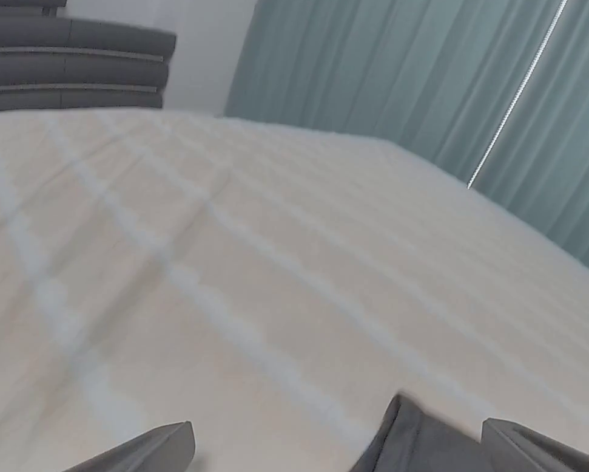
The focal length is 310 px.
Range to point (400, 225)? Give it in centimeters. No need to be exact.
About 39 cm.
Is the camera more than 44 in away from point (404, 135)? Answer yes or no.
Yes.
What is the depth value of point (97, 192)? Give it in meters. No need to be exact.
About 0.25 m.
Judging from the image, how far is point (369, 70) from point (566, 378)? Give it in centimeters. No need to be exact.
About 161 cm.
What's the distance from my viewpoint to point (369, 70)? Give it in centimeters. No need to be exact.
About 148 cm.
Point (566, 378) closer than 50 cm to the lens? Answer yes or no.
Yes.
